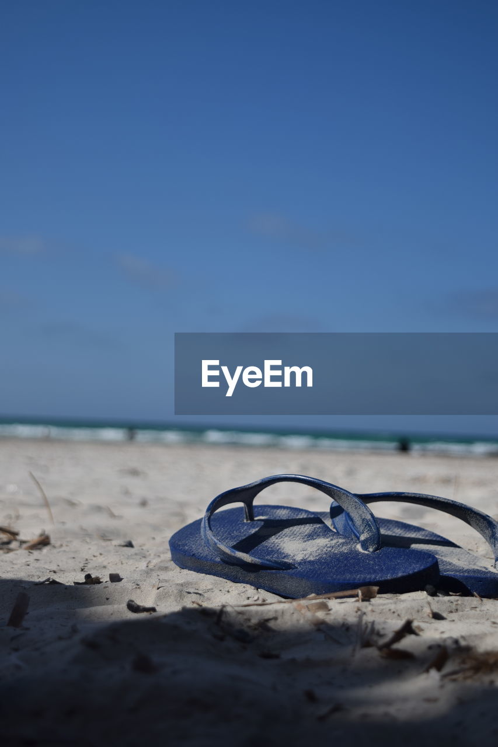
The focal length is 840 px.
The camera is separated from the beach debris at (331, 595) by 59.0 centimetres.
Between the spot at (149, 632) and the spot at (365, 561), the nearer to the camera turns out to be the spot at (149, 632).
From the viewpoint of this photo, the blue flip flop at (298, 546) is 66.1 centimetres away.
The beach debris at (331, 595) and the blue flip flop at (298, 546) sit about 7.6 centimetres from each other.
The estimated depth of the spot at (351, 554) from the camera is 64.3 centimetres.
The camera depth at the spot at (492, 589) is 62.7 centimetres.
